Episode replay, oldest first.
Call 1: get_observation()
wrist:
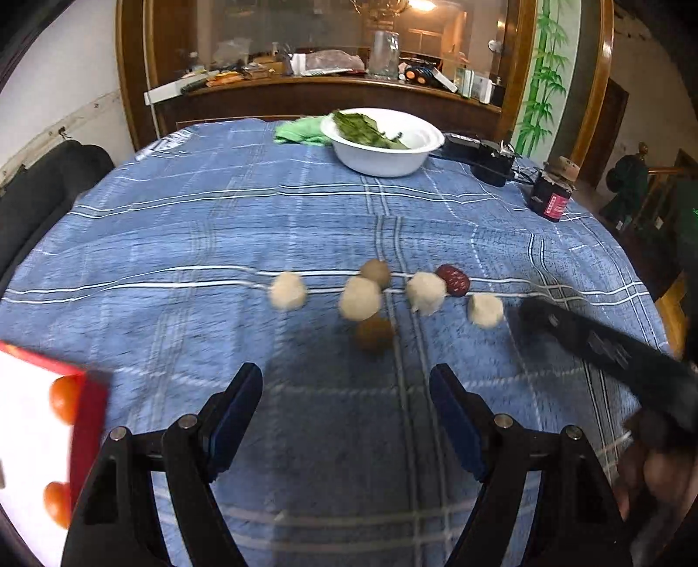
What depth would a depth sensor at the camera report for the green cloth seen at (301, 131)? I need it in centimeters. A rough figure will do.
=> Maybe 36 centimeters.
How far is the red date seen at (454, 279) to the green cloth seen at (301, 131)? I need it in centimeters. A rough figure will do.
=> Around 33 centimeters.
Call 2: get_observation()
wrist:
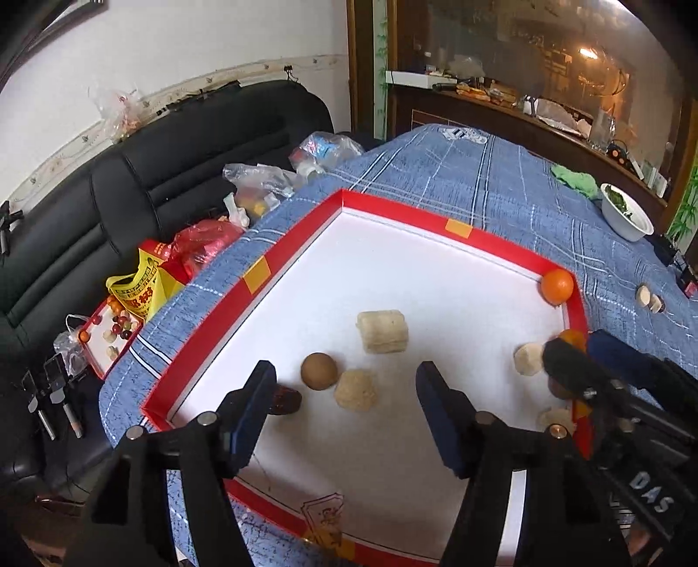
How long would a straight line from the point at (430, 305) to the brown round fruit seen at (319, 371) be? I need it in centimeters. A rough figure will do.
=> About 10 centimeters apart.
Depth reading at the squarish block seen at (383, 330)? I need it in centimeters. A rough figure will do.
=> That's 15 centimeters.
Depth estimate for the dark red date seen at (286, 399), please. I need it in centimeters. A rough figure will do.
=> The camera is 13 centimeters from the dark red date seen at (286, 399).
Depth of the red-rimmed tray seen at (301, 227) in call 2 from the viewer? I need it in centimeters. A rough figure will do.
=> Its depth is about 22 centimeters.
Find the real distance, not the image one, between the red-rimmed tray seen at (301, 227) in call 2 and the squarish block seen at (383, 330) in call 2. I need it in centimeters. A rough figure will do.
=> Approximately 12 centimeters.
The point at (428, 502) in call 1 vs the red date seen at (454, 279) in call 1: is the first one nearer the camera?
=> Yes
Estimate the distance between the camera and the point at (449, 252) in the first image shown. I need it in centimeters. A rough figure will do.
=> Looks like 21 centimeters.
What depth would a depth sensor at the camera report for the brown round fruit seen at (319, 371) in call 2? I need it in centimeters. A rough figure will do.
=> Roughly 14 centimeters.
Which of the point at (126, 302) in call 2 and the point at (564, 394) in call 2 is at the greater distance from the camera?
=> My answer is the point at (126, 302) in call 2.
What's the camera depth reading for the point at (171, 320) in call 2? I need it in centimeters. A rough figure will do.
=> It's 19 centimeters away.
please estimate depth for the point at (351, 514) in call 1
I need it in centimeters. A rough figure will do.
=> The depth is 9 centimeters.
